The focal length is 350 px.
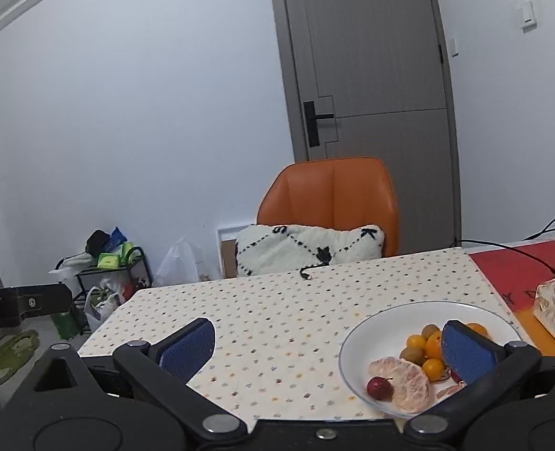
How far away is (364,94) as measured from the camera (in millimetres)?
1741

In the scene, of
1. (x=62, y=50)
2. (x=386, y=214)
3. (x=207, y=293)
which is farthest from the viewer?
(x=62, y=50)

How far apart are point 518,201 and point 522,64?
54.8 centimetres

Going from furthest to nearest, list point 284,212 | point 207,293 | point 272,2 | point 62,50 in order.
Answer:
1. point 62,50
2. point 272,2
3. point 284,212
4. point 207,293

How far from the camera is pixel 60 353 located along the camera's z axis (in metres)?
0.078

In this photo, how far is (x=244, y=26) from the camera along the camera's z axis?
5.616 feet

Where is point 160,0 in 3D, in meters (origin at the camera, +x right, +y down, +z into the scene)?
(-0.732, -1.306, 1.698)

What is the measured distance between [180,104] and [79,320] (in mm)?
1599

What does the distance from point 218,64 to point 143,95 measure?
47.6 centimetres

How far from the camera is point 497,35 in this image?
1.040m

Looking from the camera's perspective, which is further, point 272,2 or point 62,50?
point 62,50

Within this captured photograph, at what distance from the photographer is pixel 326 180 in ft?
3.830

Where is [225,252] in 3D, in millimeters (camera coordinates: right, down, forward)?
(-289, 146, 1967)

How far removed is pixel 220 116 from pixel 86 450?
6.391 feet

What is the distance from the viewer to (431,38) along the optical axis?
5.260 feet

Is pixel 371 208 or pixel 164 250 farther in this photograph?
pixel 164 250

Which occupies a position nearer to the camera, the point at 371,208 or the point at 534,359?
the point at 534,359

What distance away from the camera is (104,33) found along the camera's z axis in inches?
69.90

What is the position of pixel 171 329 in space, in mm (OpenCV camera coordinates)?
(-187, 175, 577)

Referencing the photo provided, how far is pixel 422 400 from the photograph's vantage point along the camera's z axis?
0.972 feet

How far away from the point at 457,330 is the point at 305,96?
181.9 centimetres

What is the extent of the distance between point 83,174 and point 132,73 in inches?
27.84

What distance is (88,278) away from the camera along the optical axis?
217.8 cm
